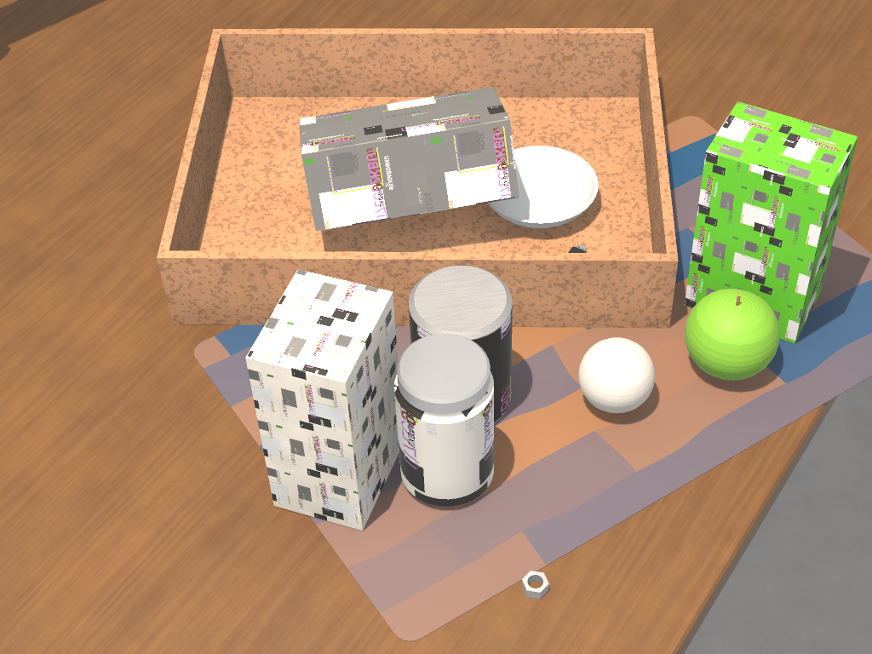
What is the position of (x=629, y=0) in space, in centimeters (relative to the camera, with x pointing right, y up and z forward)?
(19.7, 33.1, 144.8)

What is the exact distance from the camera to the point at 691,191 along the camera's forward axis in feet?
4.096

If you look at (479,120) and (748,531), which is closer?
(748,531)

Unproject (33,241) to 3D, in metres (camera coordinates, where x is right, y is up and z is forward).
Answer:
(-0.347, 0.074, 1.231)

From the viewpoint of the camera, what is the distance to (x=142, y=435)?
3.544ft

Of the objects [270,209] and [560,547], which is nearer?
[560,547]

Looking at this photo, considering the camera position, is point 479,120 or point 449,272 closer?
point 449,272

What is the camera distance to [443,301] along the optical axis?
3.325ft

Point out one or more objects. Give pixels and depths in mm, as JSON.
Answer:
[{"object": "nut", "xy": [537, 578], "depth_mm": 978}]

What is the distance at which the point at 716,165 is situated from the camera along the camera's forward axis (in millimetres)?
1040

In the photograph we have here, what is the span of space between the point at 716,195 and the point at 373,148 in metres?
0.270

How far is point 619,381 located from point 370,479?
7.73 inches

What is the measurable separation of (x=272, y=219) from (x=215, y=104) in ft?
0.419

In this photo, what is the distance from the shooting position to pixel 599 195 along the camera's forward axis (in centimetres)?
124.4

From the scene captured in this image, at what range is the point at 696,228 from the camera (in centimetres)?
109.2

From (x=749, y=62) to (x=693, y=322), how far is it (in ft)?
1.322

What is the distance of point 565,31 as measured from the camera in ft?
4.227

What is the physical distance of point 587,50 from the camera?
1299mm
